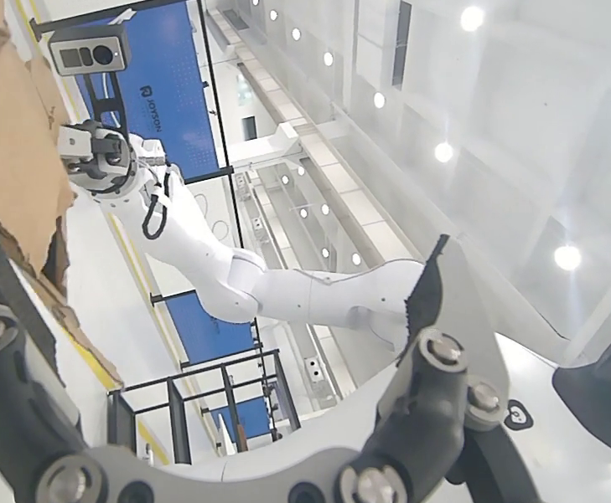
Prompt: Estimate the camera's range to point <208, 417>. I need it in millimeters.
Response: About 3793 mm.

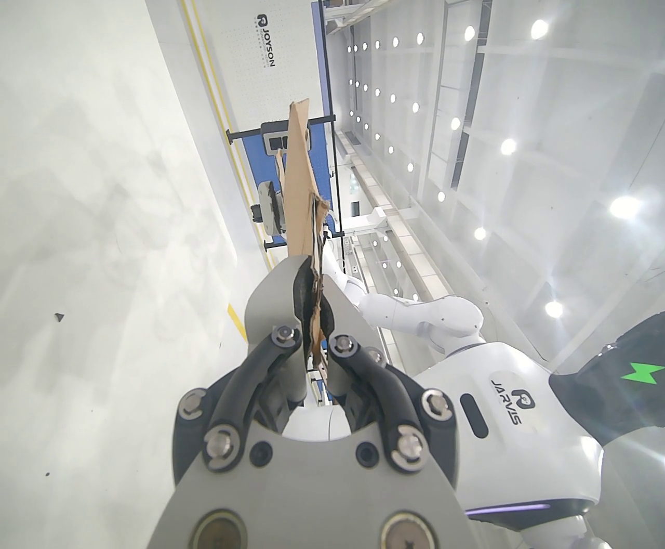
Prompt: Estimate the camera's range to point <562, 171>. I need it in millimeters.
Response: About 3156 mm.

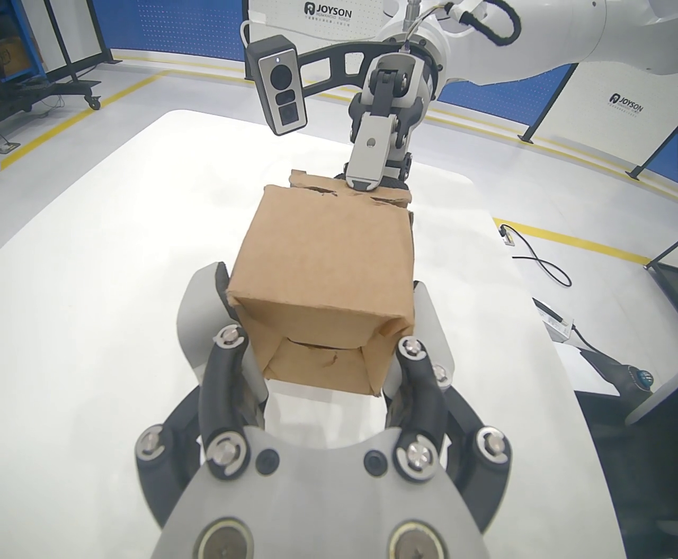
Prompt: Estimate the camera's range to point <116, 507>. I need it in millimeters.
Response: About 134 mm.

